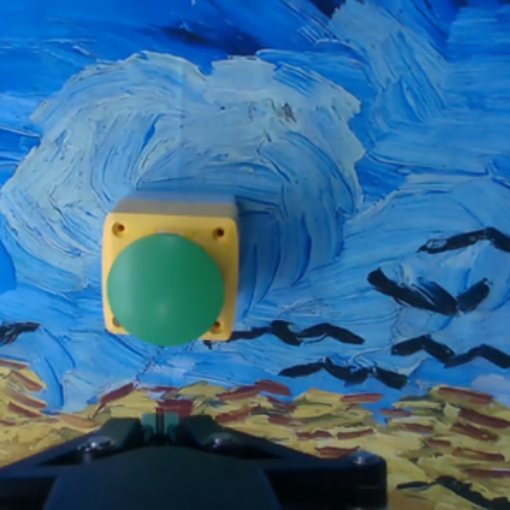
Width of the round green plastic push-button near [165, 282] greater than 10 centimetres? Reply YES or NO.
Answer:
NO
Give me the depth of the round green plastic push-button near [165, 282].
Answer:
31.9 centimetres, roughly.
